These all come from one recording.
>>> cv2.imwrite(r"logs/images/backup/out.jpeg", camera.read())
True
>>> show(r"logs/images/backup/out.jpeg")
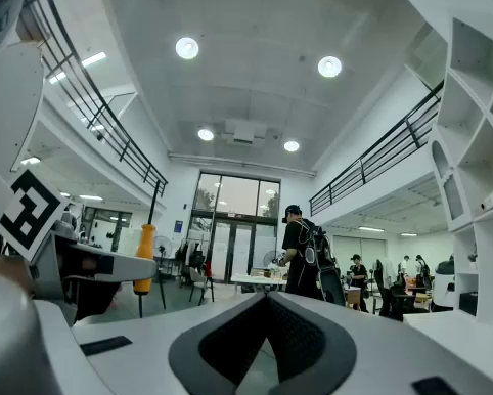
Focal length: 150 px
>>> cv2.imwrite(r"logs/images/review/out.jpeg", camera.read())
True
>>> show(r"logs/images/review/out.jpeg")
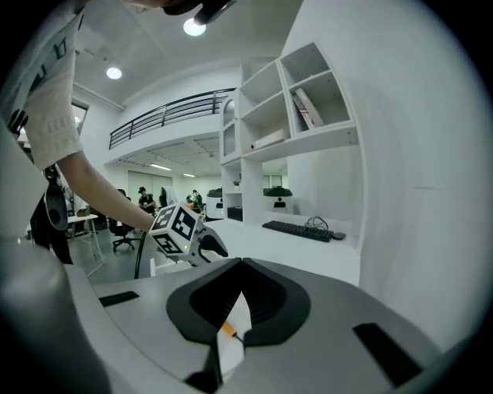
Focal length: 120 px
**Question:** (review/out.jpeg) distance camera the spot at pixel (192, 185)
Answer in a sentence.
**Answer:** It's 18.1 feet away.

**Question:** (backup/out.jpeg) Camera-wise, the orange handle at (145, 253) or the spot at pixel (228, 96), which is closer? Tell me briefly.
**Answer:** The orange handle at (145, 253).

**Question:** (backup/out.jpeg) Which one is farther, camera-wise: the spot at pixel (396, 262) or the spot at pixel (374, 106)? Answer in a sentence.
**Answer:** The spot at pixel (396, 262) is the more distant one.

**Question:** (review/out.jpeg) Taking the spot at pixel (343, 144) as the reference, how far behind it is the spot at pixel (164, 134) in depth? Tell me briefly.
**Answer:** 6.3 feet.

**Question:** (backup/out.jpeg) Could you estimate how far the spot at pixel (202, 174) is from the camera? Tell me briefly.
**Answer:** Around 21.2 feet.

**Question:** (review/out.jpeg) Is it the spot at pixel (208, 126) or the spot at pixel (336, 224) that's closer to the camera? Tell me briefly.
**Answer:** The spot at pixel (336, 224), it seems.

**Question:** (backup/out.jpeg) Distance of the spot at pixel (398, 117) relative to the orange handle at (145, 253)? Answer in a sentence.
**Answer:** It's about 14.0 feet.

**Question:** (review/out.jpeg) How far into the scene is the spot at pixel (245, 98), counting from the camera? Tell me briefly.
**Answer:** Looks like 2.8 feet.

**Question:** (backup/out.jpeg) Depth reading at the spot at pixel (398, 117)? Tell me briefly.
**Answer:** Approximately 7.2 feet.

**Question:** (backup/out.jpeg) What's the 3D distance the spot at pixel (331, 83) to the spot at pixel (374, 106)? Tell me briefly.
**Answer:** Straight line: 4.3 feet.

